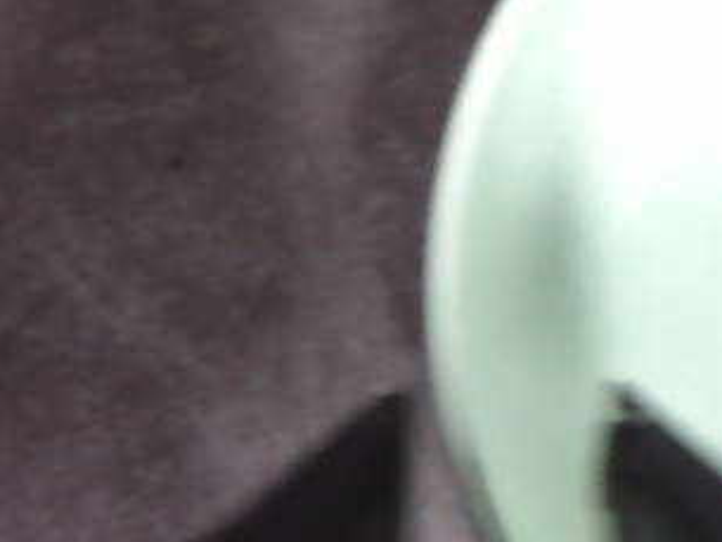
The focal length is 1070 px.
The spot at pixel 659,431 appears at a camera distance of 11.3 cm.
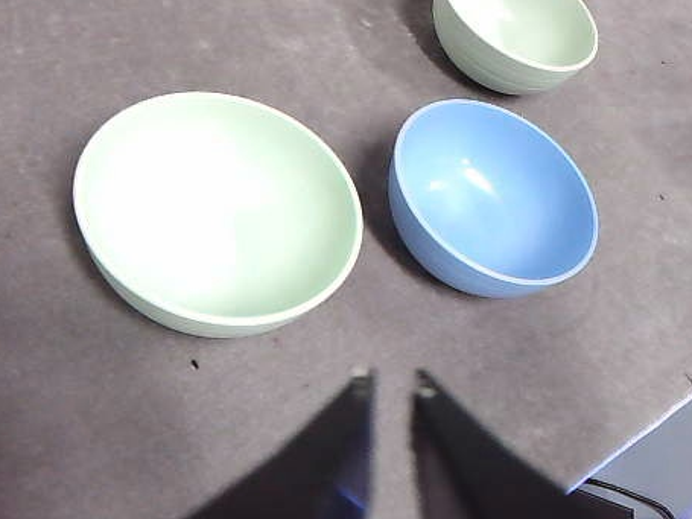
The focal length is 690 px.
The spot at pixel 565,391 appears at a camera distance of 41.3 cm.
